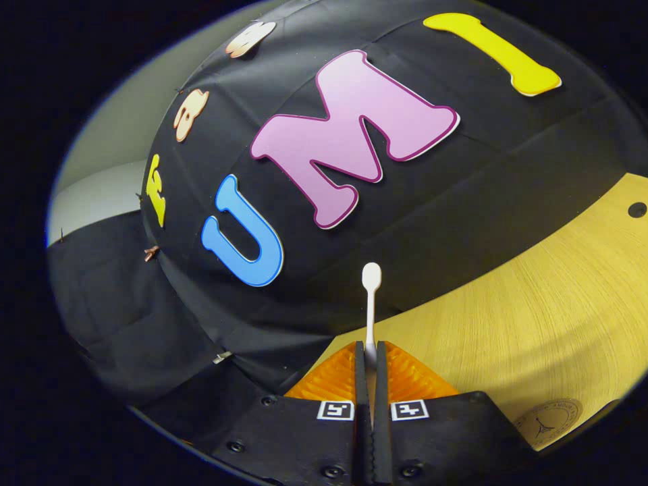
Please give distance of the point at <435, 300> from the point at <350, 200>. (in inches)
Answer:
14.1 inches
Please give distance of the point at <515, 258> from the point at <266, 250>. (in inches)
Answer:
24.6 inches
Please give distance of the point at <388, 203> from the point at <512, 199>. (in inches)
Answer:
10.0 inches
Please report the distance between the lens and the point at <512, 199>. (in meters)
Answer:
0.286 meters
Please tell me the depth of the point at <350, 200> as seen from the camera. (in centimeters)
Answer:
42.9 centimeters
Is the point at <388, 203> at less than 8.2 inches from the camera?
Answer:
Nope
